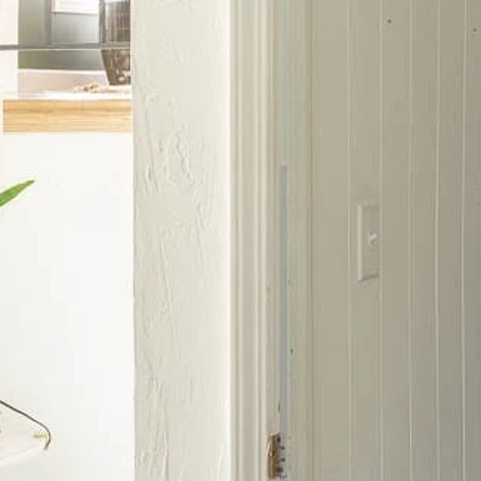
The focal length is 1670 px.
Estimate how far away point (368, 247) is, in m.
2.582
